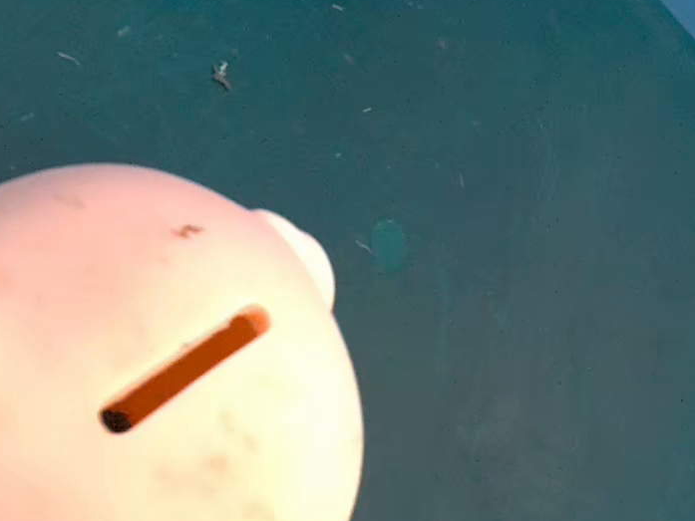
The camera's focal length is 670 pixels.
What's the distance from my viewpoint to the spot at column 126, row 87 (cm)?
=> 21.2 centimeters.
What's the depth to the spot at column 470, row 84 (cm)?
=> 28.7 centimeters.
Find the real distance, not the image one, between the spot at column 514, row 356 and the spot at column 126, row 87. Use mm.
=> 158 millimeters.
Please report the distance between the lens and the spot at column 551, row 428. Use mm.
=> 247 millimeters.
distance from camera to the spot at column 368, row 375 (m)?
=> 0.218 meters.
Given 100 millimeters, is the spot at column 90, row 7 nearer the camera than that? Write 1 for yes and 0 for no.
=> 0
